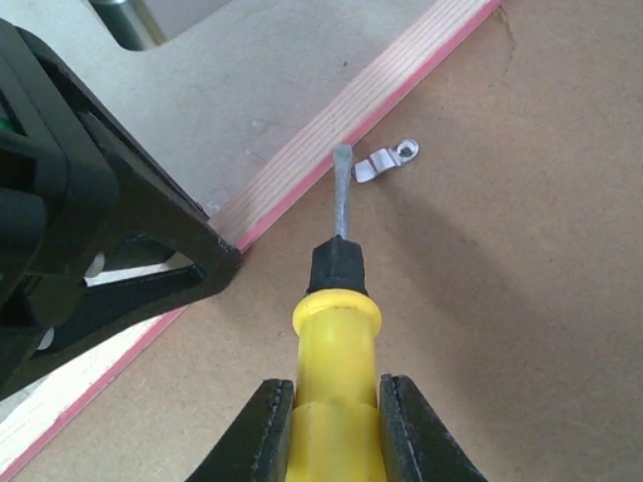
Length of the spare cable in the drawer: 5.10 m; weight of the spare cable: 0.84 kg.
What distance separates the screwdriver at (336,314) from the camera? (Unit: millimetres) about 102 mm
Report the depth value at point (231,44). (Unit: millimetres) about 202 mm
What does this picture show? A gripper holds a yellow-handled screwdriver with its tip beside a small bent metal piece on a brown board.
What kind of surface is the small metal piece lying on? It is lying on a flat, plain brown board.
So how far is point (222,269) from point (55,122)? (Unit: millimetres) about 77 mm
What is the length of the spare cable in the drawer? 5.10 m
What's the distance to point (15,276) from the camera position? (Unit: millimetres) about 66 mm
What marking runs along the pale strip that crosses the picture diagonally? It has thin pinkish lines running along its length.
